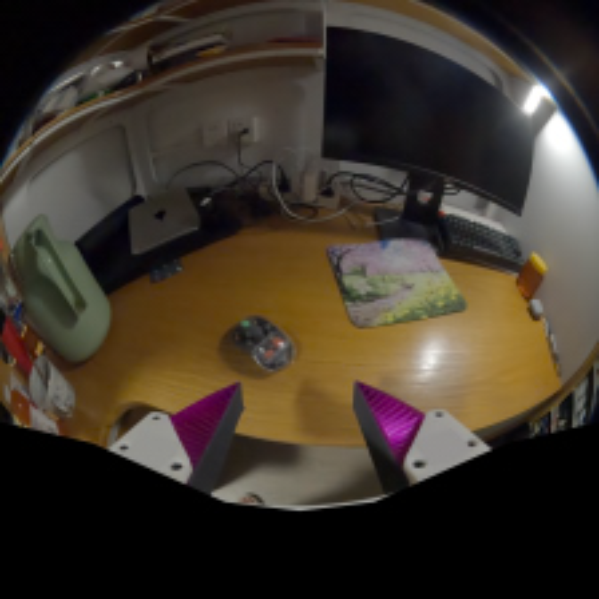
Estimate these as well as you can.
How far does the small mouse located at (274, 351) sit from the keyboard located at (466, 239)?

532 mm.

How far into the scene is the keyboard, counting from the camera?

466 mm.

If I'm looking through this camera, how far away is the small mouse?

307 mm.

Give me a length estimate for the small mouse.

86 mm.

